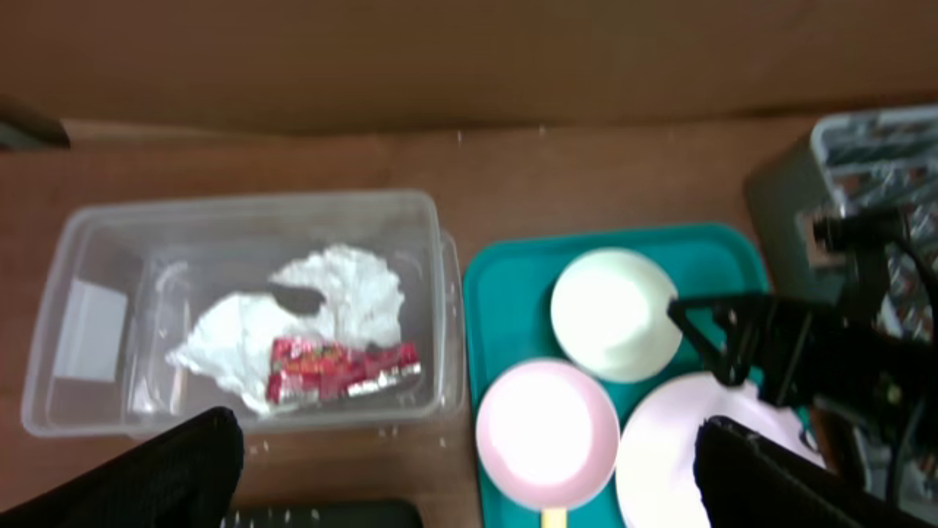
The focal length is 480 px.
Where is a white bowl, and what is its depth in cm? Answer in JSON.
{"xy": [617, 332], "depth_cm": 46.7}
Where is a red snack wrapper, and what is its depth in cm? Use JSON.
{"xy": [320, 371], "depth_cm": 42.7}
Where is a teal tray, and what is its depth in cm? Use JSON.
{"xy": [711, 263], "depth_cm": 49.7}
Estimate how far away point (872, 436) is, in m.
0.268
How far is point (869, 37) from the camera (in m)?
0.445
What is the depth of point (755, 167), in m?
0.538
